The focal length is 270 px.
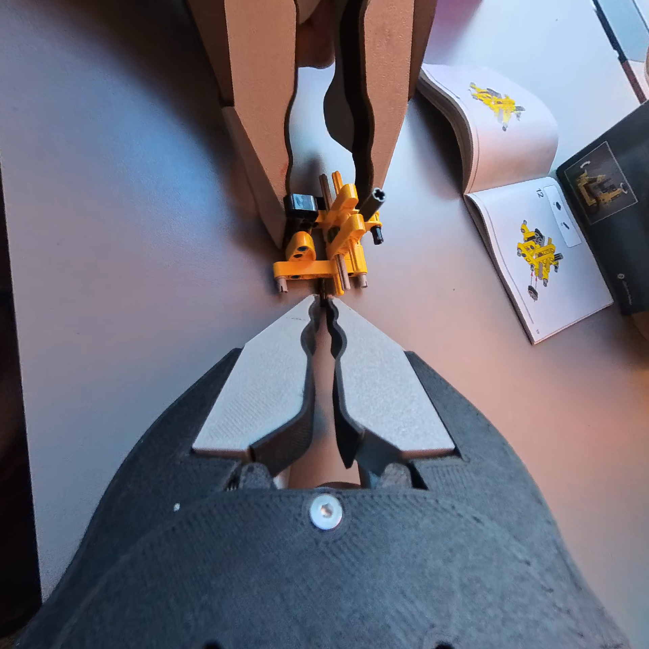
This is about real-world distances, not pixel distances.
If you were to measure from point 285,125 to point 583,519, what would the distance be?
28.0cm

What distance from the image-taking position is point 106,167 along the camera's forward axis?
0.139 m

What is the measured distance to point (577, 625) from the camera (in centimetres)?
3.8

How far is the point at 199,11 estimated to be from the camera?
0.086m

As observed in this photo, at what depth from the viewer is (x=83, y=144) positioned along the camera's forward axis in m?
0.138

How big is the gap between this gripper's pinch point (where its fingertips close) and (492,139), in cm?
17.3

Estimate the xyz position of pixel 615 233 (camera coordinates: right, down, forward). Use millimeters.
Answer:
(234, -73, 219)

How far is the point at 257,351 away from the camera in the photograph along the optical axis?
0.095 metres

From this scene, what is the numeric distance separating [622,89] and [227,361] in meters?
0.521

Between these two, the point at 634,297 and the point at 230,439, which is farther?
the point at 634,297

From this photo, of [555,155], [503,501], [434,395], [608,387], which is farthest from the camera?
[555,155]

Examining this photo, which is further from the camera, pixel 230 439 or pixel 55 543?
pixel 55 543

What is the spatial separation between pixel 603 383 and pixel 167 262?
305 mm

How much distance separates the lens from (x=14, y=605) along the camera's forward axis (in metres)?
0.106

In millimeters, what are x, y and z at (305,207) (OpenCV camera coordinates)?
(-8, -51, 119)

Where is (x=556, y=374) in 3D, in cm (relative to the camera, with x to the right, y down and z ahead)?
(16.5, 3.5, 19.3)

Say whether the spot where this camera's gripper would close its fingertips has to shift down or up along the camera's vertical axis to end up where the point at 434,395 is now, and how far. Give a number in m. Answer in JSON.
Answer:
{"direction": "down", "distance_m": 0.035}

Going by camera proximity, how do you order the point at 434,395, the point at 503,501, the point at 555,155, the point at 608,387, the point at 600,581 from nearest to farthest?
the point at 503,501 → the point at 434,395 → the point at 600,581 → the point at 608,387 → the point at 555,155

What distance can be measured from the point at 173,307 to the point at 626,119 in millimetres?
327

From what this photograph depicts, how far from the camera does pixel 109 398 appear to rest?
0.118 metres

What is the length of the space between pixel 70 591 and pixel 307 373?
2.43 inches

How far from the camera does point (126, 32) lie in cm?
15.7

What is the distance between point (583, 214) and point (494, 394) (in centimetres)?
19.1

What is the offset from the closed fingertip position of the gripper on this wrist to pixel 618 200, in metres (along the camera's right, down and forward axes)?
(0.229, -0.082, 0.058)

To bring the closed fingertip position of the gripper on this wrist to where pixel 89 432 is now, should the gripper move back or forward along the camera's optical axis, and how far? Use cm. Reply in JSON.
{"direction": "back", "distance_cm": 3.9}

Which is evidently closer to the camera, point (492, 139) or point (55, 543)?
point (55, 543)

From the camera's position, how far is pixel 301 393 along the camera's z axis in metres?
0.079
